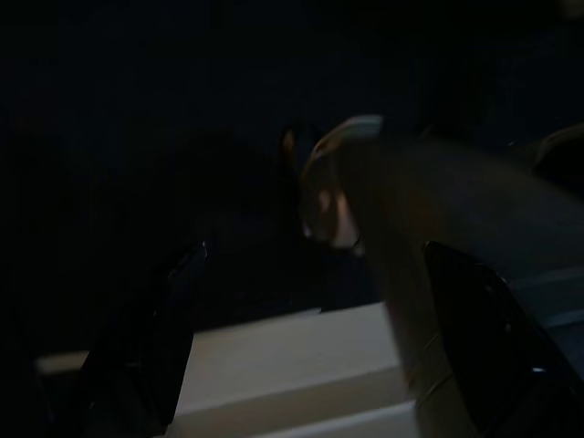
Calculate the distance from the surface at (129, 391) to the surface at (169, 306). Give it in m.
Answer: 0.018 m
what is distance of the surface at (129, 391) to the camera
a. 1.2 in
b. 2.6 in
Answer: b
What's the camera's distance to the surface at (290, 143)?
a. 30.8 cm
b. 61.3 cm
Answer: b
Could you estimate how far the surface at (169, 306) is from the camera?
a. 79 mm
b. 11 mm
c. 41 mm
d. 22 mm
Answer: a
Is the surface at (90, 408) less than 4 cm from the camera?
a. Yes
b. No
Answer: b
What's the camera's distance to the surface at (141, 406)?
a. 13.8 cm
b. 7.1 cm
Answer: b
